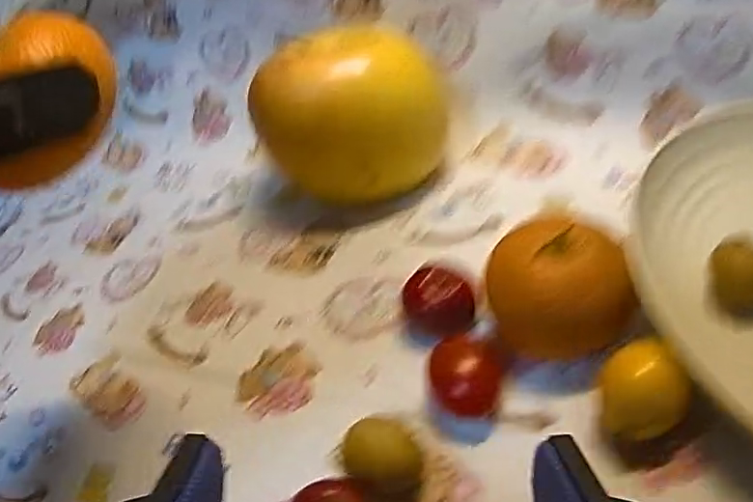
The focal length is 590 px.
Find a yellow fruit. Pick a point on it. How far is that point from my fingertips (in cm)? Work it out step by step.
Where the fingertips would meet: pixel (383, 453), depth ≈ 12.9 cm
Yellow fruit: pixel (348, 107), depth ≈ 23.2 cm
Forward = object depth − fingertip depth = 23.2 − 12.9 = 10.3 cm
Right of the fingertips ≈ -1.3 cm
Down from the fingertips ≈ -11.0 cm
Straight-line distance = √(forward² + right² + down²) = √(10.3² + (-1.3)² + (-11.0)²) = 15.1 cm
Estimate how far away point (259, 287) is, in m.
0.252
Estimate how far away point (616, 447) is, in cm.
16.3
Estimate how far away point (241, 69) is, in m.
0.326
